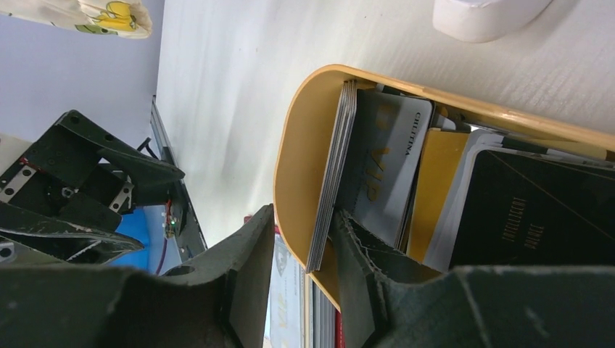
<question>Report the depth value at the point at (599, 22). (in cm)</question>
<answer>10.0 cm</answer>
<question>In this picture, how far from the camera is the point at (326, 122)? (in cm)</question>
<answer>17.7 cm</answer>
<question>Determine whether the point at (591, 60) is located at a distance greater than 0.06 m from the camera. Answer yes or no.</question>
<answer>yes</answer>
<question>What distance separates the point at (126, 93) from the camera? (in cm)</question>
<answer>74.6 cm</answer>
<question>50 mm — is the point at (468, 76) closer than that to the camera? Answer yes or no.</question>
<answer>no</answer>
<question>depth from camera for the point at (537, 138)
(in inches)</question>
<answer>3.5 in</answer>
